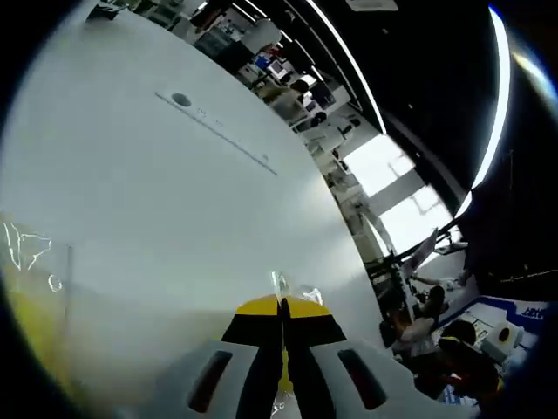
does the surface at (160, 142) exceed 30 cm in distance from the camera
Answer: Nope
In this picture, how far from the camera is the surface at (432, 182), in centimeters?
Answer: 373.8
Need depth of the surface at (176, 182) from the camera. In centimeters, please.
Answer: 16.0
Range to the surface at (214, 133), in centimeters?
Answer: 27.2
